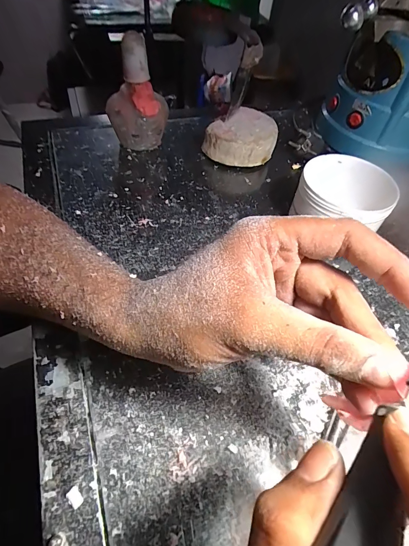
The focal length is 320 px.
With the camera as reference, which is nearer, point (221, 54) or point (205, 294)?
point (205, 294)

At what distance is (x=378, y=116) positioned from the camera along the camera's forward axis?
0.40 metres

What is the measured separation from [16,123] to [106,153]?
1787mm

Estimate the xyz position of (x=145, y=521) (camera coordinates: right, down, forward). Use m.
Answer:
(-0.034, 0.146, 0.189)

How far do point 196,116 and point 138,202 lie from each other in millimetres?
222

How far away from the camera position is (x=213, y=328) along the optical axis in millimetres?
145

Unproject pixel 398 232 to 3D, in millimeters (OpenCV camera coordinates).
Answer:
(220, -46, 365)

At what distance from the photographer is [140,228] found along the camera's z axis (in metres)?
0.34

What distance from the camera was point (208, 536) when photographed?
0.19m

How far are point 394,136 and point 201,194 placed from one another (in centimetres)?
25.8

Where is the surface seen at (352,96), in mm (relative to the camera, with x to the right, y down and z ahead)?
(188, -223, 408)

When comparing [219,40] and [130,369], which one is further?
[219,40]

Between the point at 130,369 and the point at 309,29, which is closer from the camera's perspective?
the point at 130,369

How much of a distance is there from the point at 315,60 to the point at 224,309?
1.09 meters

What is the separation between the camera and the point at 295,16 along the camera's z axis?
816 mm

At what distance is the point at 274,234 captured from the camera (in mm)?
156

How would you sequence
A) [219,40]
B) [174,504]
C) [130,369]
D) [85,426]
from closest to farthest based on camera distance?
[174,504] < [85,426] < [130,369] < [219,40]

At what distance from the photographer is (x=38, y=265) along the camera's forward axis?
0.21 metres

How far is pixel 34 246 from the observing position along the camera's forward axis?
0.22 metres

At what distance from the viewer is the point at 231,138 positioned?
0.39 meters

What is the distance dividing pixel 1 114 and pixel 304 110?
1.93 metres

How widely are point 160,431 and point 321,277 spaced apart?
0.15 metres

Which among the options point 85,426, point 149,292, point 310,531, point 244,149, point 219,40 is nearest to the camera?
point 310,531
